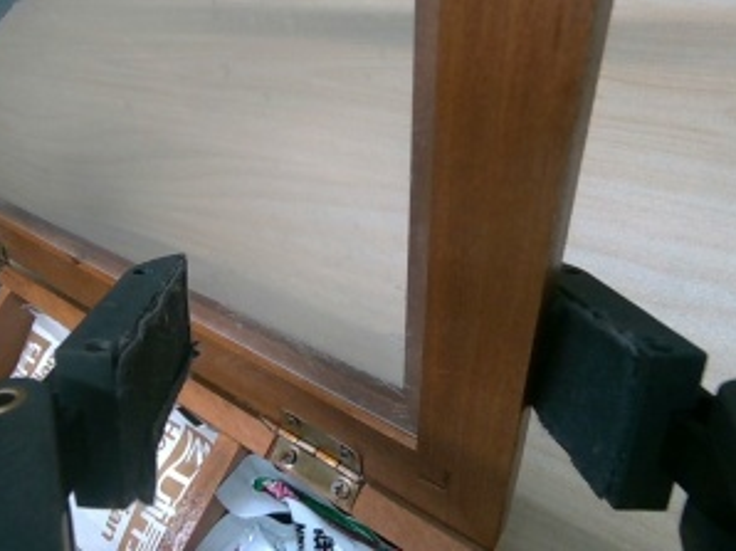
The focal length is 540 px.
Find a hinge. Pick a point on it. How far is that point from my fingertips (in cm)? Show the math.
Where the fingertips would meet: pixel (342, 295), depth: about 11.2 cm
Hinge: pixel (309, 455), depth: about 12.7 cm
Forward = object depth - fingertip depth = 12.7 - 11.2 = 1.5 cm
Right of the fingertips: about -0.6 cm
Down from the fingertips: about 3.9 cm
Total distance = sqrt(forward^2 + right^2 + down^2) = sqrt(1.5^2 + (-0.6)^2 + 3.9^2) = 4.2 cm
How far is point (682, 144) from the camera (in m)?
0.179
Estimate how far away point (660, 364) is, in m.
0.065
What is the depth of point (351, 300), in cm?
9.7
